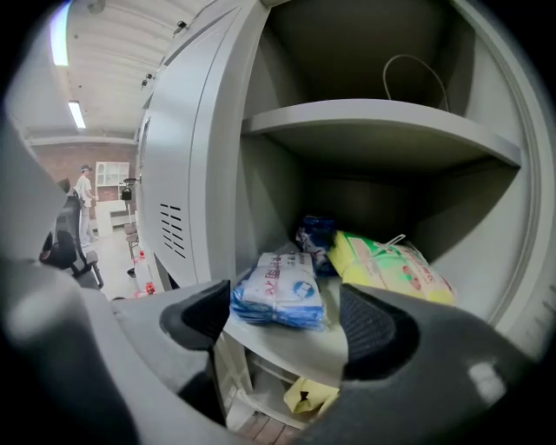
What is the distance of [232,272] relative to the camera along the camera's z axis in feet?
0.412

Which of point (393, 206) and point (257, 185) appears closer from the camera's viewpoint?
point (257, 185)

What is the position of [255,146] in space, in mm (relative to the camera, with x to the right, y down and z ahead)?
(-35, -104, 171)

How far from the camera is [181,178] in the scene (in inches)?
4.37

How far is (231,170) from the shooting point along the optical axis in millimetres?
106

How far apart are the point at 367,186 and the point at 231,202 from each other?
432 mm

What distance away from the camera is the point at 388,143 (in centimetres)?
11.4

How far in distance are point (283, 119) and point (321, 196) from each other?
37.0cm

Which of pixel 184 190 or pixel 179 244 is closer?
pixel 184 190

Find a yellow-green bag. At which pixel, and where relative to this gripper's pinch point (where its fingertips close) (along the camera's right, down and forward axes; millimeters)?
(391, 265), offset (127, -3, 6)

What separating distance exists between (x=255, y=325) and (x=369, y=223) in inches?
17.12

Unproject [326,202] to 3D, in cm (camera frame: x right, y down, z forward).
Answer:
(16.3, -6.2, 44.8)

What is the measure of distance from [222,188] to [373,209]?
0.446 meters

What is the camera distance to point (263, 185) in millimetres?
204

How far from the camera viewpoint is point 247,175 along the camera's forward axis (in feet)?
0.551

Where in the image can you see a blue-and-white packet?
(280, 291)

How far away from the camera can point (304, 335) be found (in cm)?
9.9

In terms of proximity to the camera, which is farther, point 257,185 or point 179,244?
point 257,185

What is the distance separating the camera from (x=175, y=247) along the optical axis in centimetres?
13.8
